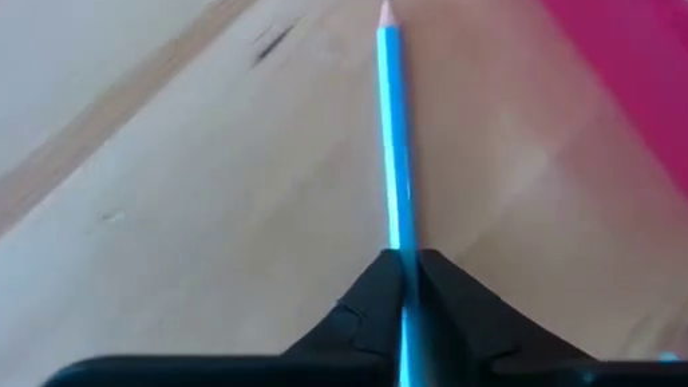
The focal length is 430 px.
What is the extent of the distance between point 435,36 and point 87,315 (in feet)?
0.365

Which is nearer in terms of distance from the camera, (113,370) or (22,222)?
(113,370)

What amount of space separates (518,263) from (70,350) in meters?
0.112

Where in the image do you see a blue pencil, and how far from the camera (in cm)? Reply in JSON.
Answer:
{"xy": [394, 113], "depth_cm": 10.5}

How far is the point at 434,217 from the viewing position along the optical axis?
0.356ft

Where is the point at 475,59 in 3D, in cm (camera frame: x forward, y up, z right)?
(11.2, 3.5, 3.5)

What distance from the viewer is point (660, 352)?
0.341 ft

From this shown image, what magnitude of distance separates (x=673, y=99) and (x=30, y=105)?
16.6 cm

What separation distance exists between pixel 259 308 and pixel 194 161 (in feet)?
0.127

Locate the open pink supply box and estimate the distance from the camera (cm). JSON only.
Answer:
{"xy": [668, 81], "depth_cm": 10.9}

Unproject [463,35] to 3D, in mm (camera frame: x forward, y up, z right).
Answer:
(113, 42, 32)

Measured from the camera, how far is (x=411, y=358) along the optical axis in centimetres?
9.3

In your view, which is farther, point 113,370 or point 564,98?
point 564,98

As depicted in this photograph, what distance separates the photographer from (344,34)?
113mm

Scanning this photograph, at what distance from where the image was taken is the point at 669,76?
0.109 meters

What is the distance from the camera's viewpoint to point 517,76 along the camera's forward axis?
112 millimetres

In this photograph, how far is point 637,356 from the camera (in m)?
0.104

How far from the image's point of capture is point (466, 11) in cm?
11.4

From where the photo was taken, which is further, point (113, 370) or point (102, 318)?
point (102, 318)
